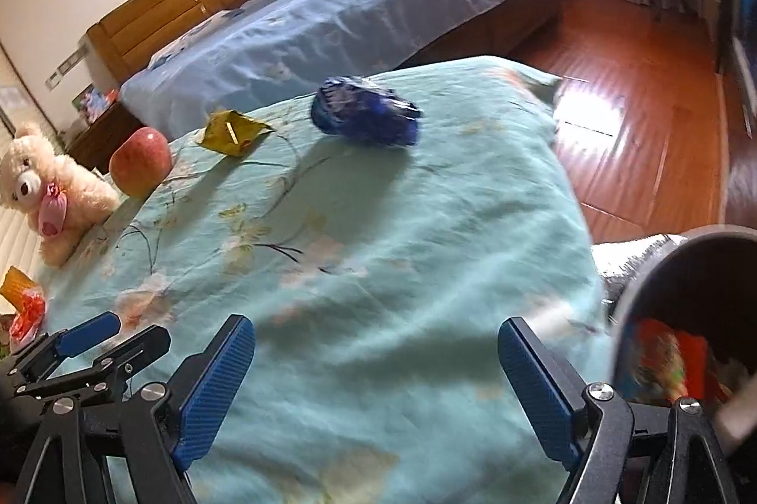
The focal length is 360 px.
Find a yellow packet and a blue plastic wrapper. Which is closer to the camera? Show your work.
Yellow packet: pixel (229, 134), depth ≈ 32.2 cm
Blue plastic wrapper: pixel (354, 108), depth ≈ 25.5 cm
Comparison: 25.5 < 32.2
Answer: blue plastic wrapper
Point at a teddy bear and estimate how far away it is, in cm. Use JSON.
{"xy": [80, 191], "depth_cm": 40.2}
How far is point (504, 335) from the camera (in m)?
0.110
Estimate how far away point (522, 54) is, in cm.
128.5
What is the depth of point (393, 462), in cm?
12.0
